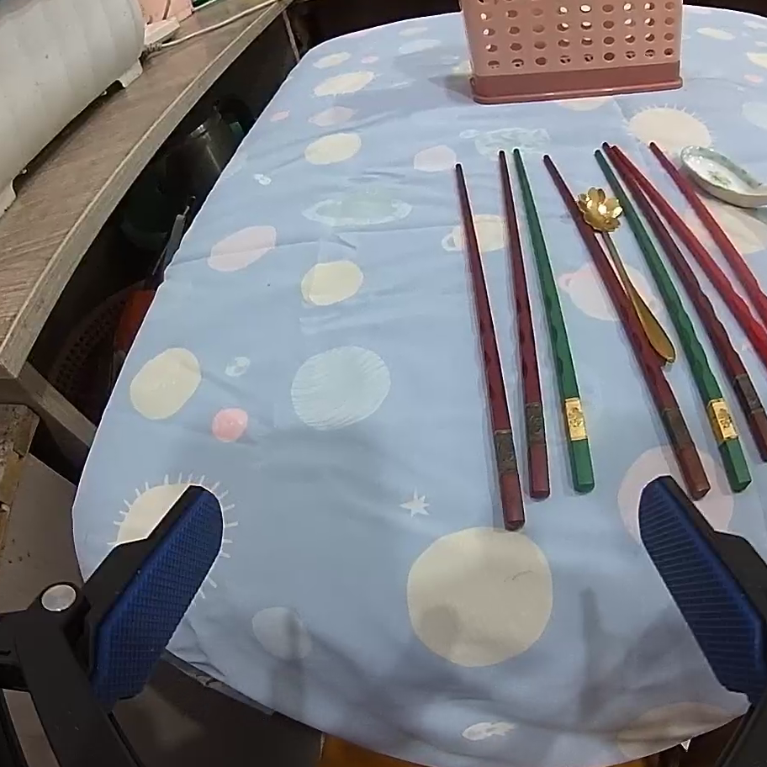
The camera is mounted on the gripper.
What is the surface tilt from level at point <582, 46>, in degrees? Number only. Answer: 90
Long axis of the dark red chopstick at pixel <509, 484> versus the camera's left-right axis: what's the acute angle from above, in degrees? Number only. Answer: 90
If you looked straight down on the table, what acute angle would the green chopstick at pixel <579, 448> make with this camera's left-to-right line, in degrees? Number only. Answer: 87
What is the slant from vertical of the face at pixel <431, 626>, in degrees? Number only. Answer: 90
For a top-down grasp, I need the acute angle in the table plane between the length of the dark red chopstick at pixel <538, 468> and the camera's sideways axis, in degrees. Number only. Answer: 85
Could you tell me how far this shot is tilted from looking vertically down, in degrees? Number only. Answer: 37
